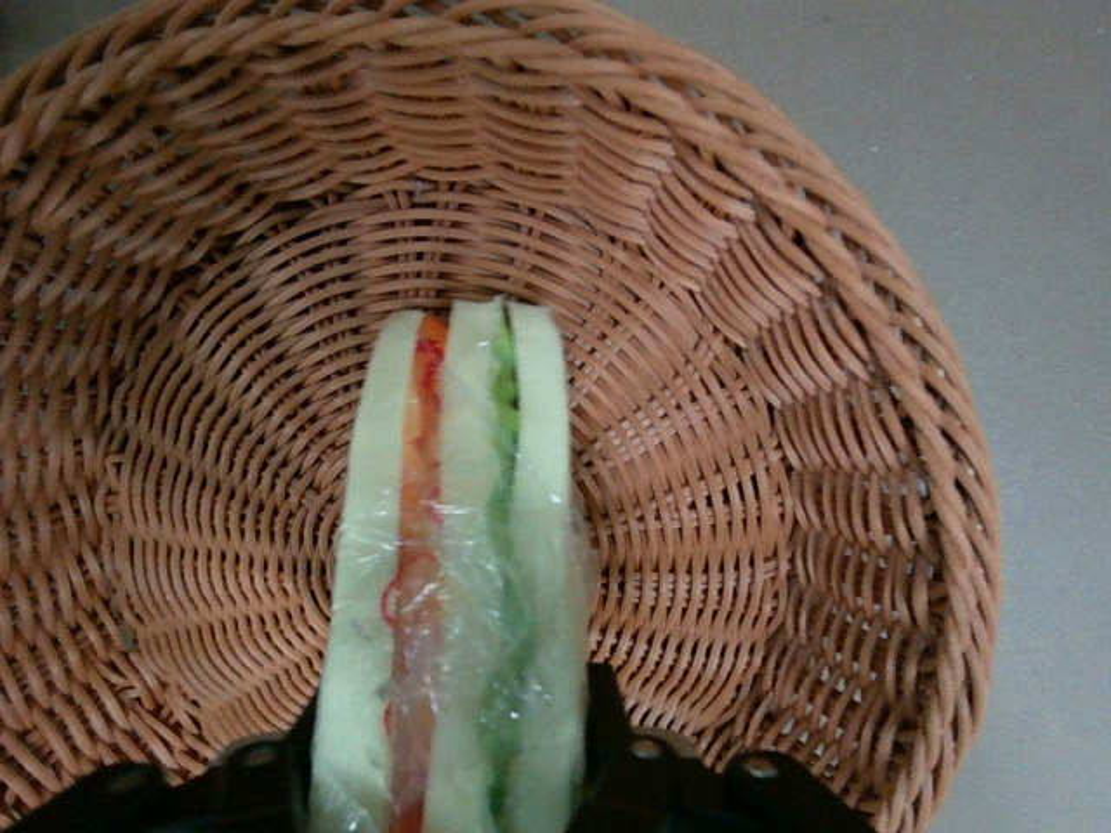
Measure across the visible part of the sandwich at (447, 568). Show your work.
Physical span ≈ 5.1 cm
Edges: (335, 563), (588, 575)
Span in pixels = sqrt((588 - 335)^2 + (575 - 563)^2) = 253 px
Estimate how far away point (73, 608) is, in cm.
20.0
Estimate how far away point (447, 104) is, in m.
0.156
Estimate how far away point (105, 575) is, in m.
0.204
